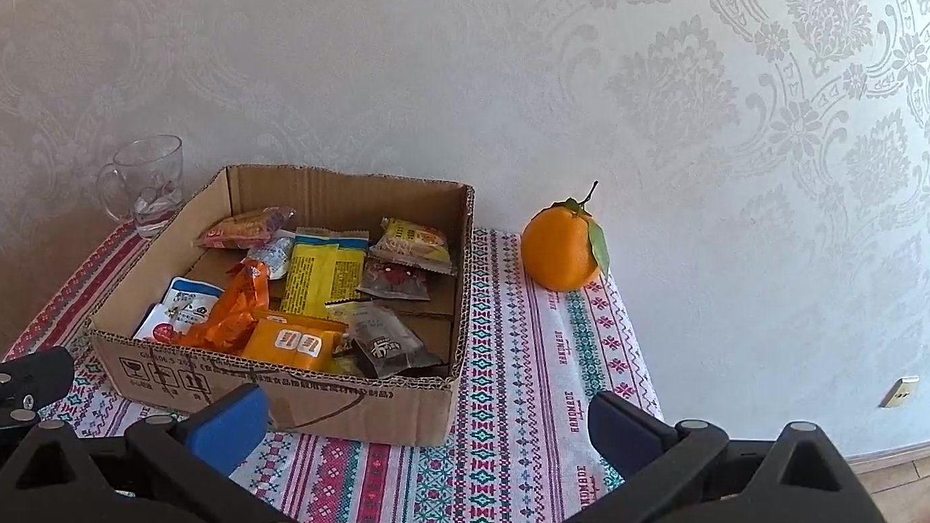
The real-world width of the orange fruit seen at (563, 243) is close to 0.081 m.
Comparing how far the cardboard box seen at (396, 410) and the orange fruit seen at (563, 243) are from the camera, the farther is the orange fruit.
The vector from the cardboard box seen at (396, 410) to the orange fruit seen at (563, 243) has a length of 0.241 m.
